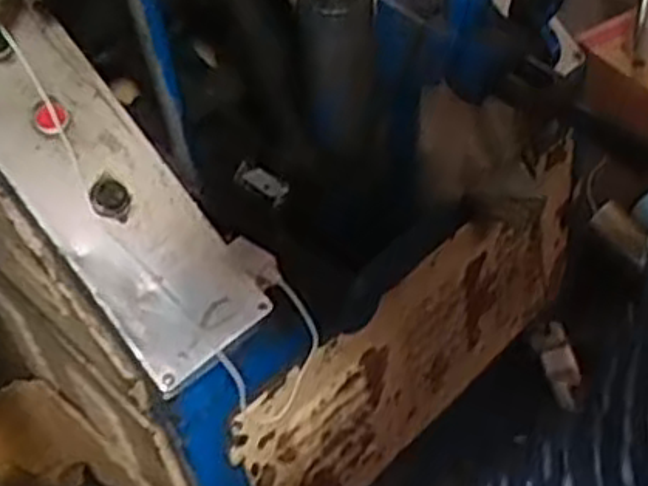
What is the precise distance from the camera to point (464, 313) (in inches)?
45.07

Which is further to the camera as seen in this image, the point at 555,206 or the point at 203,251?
the point at 555,206

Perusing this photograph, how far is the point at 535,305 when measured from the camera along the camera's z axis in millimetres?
1288

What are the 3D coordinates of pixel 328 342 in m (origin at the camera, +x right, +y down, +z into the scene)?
(0.007, 0.101, 0.950)

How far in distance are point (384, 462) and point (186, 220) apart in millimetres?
452

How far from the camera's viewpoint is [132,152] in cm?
87.8

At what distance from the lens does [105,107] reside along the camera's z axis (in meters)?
0.876

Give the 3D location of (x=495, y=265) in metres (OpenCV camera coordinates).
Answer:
(0.218, 0.028, 1.135)

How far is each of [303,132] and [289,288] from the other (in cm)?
27.2

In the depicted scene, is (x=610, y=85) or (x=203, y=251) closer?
(x=203, y=251)

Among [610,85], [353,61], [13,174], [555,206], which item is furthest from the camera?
[610,85]

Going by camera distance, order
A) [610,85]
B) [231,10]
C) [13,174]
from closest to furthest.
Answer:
[13,174] → [231,10] → [610,85]

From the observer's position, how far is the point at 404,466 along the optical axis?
4.059 feet

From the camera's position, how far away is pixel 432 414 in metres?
1.204

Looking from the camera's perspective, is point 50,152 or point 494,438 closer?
point 50,152

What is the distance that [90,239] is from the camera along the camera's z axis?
846 mm

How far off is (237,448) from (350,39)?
1.392 ft

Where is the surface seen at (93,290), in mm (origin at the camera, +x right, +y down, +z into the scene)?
(-205, 40, 842)

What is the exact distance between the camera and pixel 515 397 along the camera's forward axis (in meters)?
1.312

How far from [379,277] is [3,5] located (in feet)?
1.470

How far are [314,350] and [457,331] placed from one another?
276 millimetres

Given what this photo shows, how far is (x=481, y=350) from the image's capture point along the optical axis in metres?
1.214

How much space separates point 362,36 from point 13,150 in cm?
34.8
